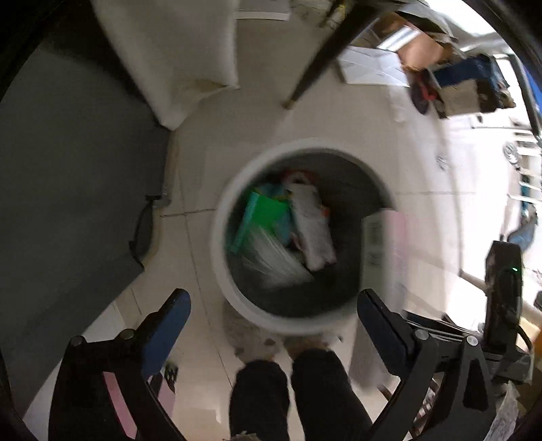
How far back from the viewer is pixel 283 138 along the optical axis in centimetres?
43.9

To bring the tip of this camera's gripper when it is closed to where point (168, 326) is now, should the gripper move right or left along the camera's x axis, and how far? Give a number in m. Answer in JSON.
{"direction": "left", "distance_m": 0.049}

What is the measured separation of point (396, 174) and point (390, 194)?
360mm

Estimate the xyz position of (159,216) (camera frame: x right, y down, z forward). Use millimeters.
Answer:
(-259, -32, 430)

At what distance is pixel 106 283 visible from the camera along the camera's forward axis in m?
0.23

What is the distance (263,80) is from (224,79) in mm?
215

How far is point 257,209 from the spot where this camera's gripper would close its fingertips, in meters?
0.13

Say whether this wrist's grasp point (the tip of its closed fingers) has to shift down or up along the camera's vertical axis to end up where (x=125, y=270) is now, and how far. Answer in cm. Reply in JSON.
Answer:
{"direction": "down", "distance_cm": 3.6}

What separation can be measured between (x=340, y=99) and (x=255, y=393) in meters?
0.74

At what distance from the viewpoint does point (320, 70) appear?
0.744 feet

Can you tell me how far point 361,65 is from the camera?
38.7cm

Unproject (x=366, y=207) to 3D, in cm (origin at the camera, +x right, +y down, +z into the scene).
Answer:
(13.7, -3.4, 28.1)

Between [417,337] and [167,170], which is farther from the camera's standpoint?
[167,170]

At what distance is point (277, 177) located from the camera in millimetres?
330

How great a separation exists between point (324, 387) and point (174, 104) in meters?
0.64

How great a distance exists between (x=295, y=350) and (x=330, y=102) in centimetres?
64.7

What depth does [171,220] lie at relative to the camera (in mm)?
441

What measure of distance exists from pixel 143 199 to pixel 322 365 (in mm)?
540

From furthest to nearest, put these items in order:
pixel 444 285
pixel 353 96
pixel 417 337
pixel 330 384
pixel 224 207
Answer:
pixel 444 285
pixel 353 96
pixel 330 384
pixel 224 207
pixel 417 337

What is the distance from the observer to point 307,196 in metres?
0.35

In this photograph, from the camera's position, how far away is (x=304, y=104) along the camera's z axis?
1.391 feet

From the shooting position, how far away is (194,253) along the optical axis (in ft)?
1.53

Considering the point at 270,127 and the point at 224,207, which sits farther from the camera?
the point at 270,127

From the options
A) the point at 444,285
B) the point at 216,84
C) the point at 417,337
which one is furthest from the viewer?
the point at 444,285

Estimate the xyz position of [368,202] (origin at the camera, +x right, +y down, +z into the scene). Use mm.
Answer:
(137, -40, 272)

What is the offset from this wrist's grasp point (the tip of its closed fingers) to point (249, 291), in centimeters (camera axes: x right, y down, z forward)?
(-3.0, 4.5, 13.5)
